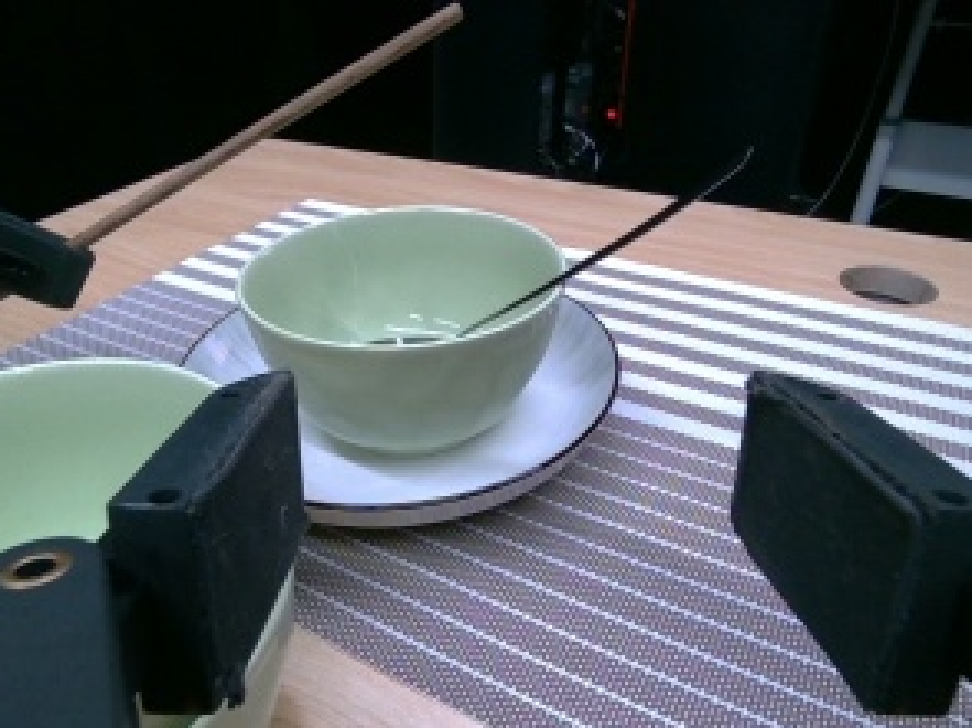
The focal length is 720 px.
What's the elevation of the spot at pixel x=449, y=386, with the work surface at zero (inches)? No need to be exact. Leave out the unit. 2
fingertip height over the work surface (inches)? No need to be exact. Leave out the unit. 5
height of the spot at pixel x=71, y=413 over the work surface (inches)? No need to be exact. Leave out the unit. 3
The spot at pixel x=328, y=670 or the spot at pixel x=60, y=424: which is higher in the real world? spot at pixel x=60, y=424
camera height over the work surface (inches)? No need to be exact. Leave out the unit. 7
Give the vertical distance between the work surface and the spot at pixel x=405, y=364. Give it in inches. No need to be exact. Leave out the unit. 3
